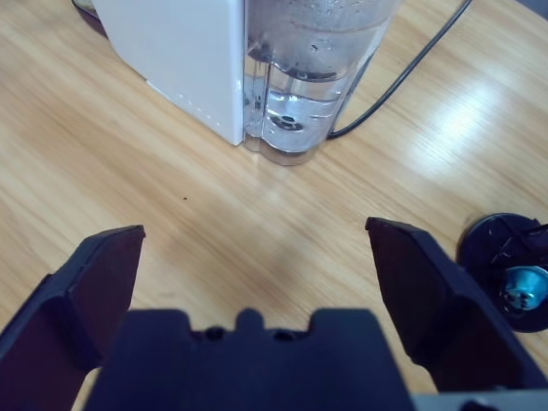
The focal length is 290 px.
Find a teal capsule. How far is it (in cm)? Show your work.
Pixel: (524, 285)
Edge pixels: (526, 267), (526, 310)
Size in pixels = 310 - 267 = 43 px
Real size: about 3.5 cm
Distance = focal length * real size / size in pixels = 290 * 3.5 / 43 = 23.6 cm
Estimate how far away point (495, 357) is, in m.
0.063
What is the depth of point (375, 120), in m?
0.306
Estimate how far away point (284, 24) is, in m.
0.156
